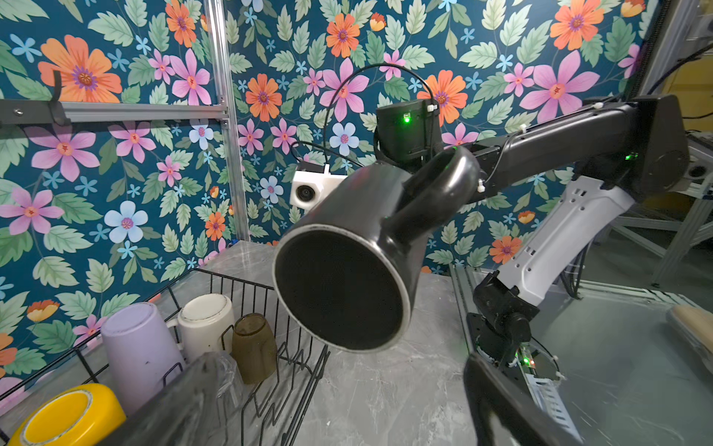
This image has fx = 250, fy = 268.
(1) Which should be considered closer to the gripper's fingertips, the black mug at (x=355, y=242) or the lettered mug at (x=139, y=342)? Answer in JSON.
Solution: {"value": "black mug"}
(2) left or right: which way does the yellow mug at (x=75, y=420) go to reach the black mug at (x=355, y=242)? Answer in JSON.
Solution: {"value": "right"}
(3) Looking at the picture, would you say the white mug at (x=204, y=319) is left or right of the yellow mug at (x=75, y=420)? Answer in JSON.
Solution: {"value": "right"}
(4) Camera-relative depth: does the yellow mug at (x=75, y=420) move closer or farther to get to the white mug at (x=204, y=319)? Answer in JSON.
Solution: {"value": "farther"}
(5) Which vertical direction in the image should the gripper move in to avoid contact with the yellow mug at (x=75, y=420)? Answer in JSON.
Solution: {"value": "up"}
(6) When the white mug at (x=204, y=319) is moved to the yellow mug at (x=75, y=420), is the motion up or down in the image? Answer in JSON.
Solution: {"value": "down"}
